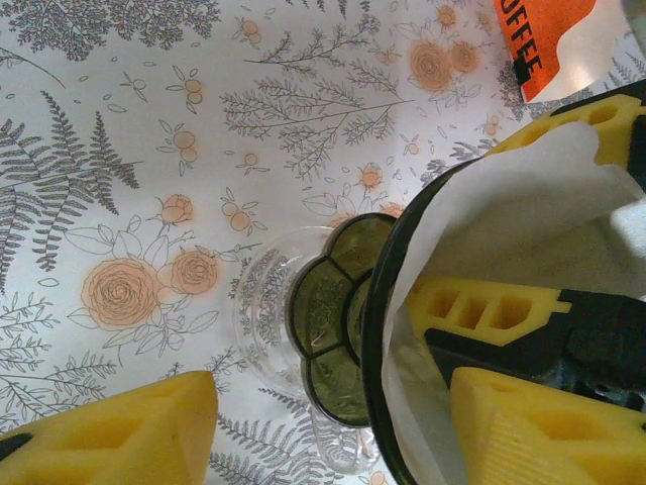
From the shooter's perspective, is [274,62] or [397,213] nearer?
[274,62]

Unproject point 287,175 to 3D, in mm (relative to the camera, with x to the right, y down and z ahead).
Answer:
(-27, -47, 270)

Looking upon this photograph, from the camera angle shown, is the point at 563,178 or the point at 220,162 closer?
the point at 563,178

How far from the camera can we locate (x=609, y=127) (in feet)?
0.419

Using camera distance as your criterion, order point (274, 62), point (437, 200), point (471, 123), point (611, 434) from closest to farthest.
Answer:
1. point (611, 434)
2. point (437, 200)
3. point (274, 62)
4. point (471, 123)

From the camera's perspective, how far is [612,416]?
66 millimetres

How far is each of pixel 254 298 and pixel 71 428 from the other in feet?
0.611

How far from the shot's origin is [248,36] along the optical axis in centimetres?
27.0

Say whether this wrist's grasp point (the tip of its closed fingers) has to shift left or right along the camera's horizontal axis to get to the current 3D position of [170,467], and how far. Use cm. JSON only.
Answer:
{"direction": "left", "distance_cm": 3.0}

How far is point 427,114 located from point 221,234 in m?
0.196

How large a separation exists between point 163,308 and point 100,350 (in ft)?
0.126

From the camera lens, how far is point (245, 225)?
0.837 ft

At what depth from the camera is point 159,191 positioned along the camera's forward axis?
0.778 feet

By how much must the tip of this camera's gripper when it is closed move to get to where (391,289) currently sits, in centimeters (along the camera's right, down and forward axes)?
(1.3, -2.4, -0.3)

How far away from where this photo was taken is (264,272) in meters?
0.256

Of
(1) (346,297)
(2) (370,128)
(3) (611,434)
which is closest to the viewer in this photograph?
(3) (611,434)

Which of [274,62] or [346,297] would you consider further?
[274,62]

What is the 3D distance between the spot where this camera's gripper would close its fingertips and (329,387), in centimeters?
7.1

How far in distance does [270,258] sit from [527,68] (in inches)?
11.57

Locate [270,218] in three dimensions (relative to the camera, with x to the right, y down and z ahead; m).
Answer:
(-0.038, -0.016, 0.262)

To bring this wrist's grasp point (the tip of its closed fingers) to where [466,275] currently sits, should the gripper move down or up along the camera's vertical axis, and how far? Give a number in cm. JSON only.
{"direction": "up", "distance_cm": 2.3}

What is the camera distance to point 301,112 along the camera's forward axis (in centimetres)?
28.0

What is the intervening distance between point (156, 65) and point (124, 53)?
0.019 m

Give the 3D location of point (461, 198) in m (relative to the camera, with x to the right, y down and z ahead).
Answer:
(0.034, -0.011, 0.099)

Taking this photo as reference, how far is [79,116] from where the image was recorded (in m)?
0.224

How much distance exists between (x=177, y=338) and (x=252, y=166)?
0.119 m

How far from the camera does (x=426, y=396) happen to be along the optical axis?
4.14 inches
